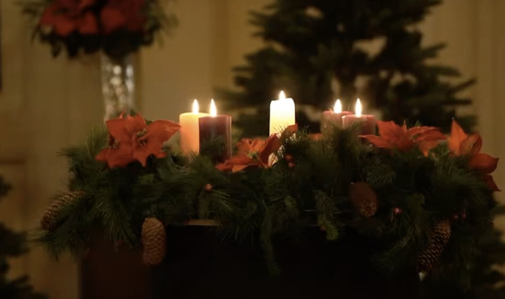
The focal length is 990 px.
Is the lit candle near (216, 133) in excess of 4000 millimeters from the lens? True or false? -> false
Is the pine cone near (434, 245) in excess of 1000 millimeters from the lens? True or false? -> true
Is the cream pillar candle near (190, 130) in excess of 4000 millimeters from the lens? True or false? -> false
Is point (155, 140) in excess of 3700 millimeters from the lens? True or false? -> false
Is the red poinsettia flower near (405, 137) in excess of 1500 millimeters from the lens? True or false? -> true
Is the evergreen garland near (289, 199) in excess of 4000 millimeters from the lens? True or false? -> false
